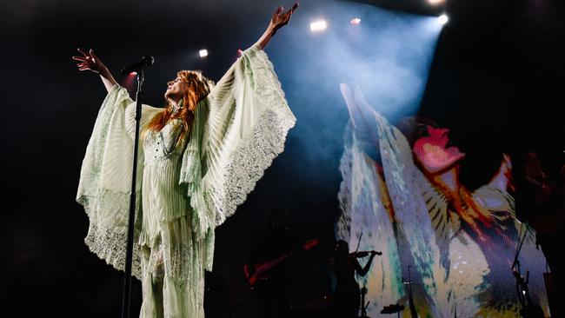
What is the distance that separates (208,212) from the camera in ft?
5.63

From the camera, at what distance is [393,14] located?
14.1 feet

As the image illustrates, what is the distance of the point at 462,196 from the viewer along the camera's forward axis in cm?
419

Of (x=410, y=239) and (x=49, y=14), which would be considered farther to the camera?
(x=410, y=239)

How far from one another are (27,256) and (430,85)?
4.33 metres

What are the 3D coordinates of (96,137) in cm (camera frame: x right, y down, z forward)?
(-100, -11, 205)

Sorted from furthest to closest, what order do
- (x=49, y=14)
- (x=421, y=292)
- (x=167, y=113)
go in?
1. (x=421, y=292)
2. (x=49, y=14)
3. (x=167, y=113)

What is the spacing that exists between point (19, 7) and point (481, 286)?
4767 millimetres

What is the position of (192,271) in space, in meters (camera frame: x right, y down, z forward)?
(-0.38, 0.48, 1.61)

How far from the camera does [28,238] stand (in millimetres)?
3316

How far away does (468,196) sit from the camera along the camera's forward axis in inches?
164

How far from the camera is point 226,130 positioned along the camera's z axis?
1.80 metres

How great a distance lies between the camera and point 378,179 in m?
4.51

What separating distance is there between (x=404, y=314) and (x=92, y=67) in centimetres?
371

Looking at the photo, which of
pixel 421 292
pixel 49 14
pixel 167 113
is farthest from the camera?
pixel 421 292

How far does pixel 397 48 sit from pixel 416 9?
1.47ft

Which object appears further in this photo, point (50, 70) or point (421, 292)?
point (421, 292)

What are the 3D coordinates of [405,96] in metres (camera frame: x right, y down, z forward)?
(1.43, -0.73, 4.43)

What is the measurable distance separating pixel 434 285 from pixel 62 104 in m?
4.00

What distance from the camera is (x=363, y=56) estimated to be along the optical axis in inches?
174

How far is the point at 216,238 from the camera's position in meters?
4.38

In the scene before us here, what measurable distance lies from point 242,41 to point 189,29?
1.84 feet

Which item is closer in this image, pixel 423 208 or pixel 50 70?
pixel 50 70
